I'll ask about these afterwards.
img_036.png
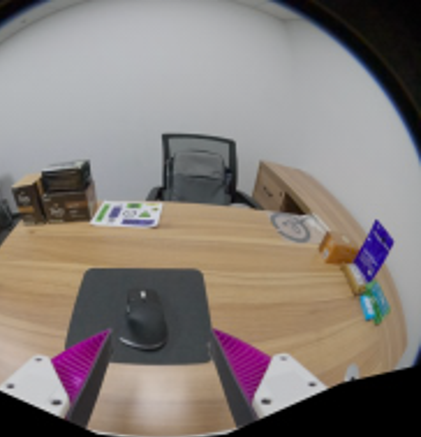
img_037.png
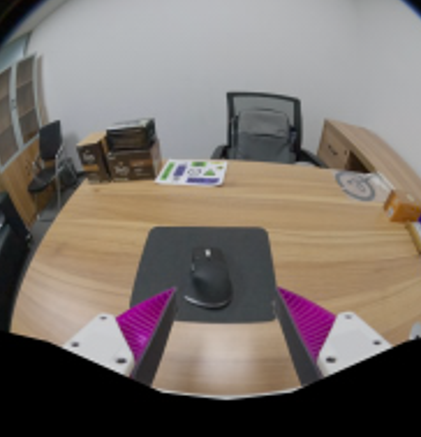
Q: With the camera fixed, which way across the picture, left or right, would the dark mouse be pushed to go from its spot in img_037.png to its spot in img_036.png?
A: left
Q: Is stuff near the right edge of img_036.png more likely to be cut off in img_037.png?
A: yes
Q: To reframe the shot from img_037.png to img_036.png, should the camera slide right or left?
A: right
